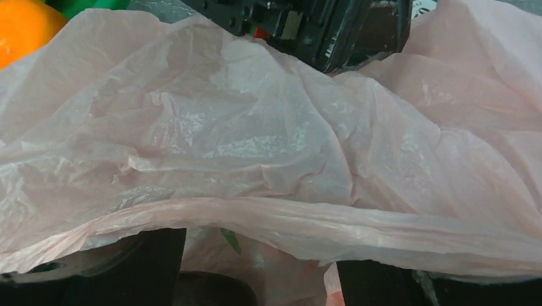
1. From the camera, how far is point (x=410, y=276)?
Around 7 centimetres
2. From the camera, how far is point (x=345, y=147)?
Around 11 centimetres
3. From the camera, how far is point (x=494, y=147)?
Around 16 centimetres
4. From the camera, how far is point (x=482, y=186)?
Around 14 centimetres
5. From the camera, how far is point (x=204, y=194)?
Around 9 centimetres
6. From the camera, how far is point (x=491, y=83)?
Around 17 centimetres
